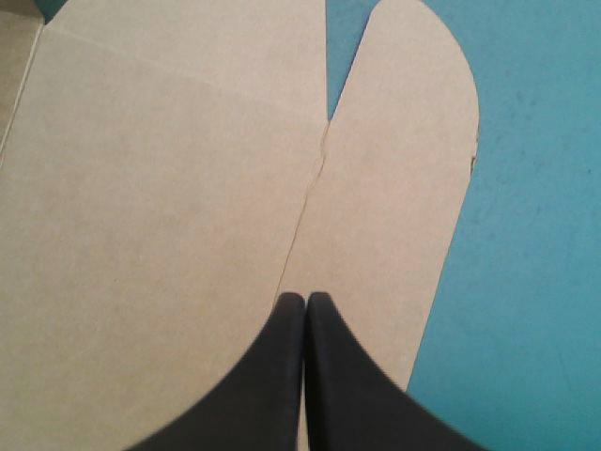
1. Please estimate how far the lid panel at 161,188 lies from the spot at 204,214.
32mm
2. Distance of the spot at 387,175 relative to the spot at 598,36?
172mm
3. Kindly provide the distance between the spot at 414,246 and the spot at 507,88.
123mm
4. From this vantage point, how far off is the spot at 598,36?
316mm
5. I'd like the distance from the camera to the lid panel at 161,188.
298mm
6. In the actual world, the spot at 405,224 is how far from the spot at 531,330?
110mm
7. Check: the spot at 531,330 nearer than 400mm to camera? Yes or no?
Yes
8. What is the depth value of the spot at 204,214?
300mm
